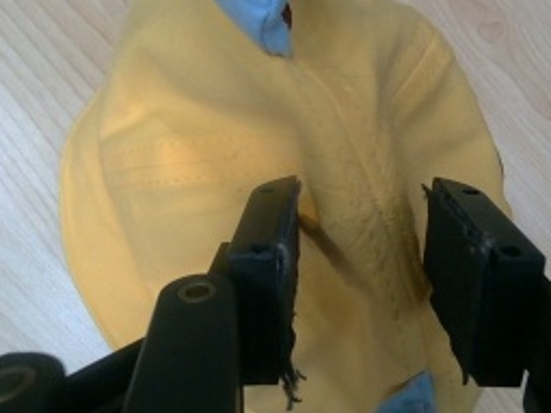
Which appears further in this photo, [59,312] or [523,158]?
[523,158]

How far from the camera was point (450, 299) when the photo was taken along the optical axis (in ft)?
0.281

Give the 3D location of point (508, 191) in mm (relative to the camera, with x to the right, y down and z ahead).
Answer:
(123, -8, 238)

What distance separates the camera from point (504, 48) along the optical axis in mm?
240

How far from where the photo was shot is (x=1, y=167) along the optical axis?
214mm

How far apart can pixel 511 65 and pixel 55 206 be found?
0.237 m

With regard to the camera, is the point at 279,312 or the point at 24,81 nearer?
the point at 279,312

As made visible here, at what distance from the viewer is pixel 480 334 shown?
0.245ft

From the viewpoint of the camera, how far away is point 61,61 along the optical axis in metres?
0.217

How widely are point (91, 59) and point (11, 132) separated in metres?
0.047

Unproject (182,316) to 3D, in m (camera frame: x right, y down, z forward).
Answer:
(-0.013, 0.015, 0.066)

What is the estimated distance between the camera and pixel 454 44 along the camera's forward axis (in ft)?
0.777

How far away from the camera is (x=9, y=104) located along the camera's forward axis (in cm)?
21.4

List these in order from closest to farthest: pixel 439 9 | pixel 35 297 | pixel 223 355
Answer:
pixel 223 355 → pixel 35 297 → pixel 439 9

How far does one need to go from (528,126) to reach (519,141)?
10mm

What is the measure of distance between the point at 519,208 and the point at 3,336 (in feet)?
0.832

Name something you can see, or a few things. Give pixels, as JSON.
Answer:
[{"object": "yellow hat", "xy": [217, 154]}]

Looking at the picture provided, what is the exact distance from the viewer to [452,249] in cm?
8.5
